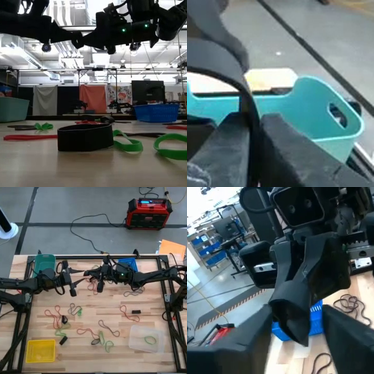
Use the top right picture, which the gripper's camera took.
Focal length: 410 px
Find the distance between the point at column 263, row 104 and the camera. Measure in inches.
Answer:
The depth is 21.7 in.
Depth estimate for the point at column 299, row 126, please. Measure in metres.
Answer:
0.565 m or so.
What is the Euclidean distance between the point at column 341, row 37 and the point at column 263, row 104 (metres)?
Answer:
Looks like 3.082 m.
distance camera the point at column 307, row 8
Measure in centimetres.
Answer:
That's 422.4 cm.
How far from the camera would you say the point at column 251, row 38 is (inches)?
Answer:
Roughly 127.8 in.
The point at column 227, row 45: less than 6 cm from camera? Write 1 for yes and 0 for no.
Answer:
0
